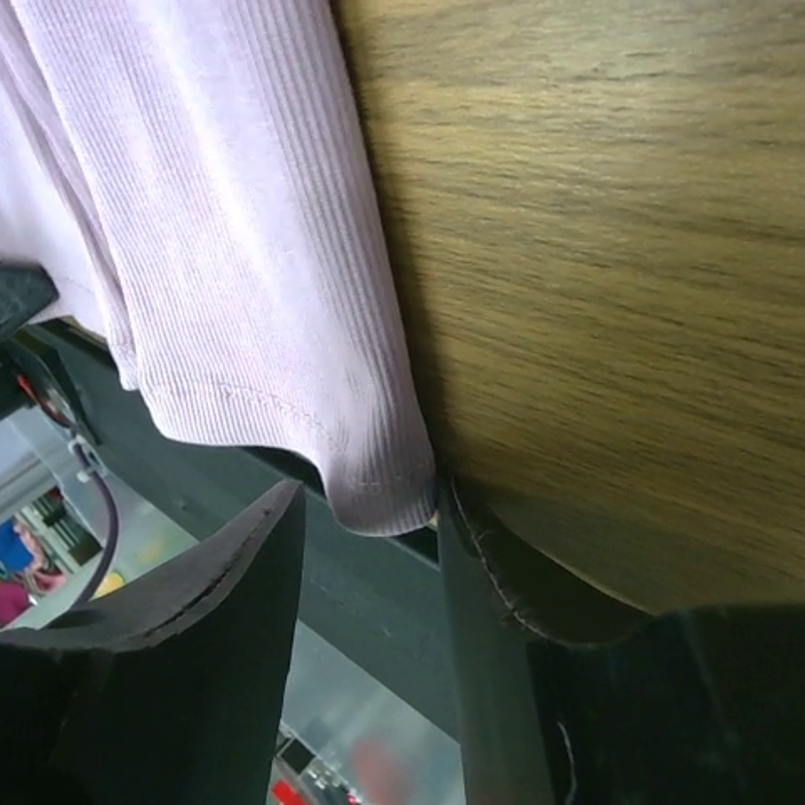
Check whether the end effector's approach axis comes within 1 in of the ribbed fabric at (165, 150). no
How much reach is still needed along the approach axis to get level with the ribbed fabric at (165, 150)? I'd say 0.042 m.
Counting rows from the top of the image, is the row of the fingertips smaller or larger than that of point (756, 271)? The row number is larger for the fingertips.
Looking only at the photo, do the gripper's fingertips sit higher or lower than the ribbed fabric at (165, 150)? The gripper's fingertips are lower in the photo.
